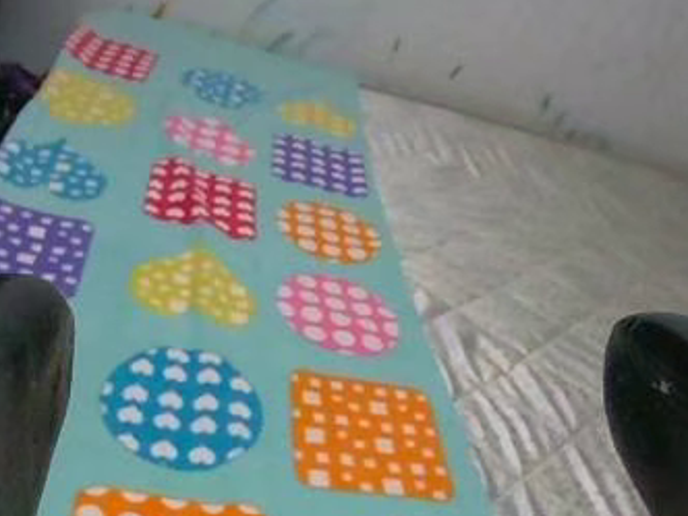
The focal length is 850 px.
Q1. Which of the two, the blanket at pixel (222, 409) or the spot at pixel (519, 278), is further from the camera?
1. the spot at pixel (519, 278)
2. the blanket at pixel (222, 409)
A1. 1. the spot at pixel (519, 278)

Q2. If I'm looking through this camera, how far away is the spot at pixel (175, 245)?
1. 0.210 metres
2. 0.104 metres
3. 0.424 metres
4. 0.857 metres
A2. 4. 0.857 metres

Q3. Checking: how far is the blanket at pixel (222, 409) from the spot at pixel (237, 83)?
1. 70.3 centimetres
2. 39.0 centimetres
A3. 1. 70.3 centimetres

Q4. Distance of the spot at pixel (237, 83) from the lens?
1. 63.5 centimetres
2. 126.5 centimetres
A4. 2. 126.5 centimetres

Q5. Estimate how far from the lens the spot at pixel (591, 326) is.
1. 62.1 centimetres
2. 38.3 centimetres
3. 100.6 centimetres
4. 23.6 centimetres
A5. 3. 100.6 centimetres

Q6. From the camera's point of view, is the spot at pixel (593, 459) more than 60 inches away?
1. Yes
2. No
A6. 2. No

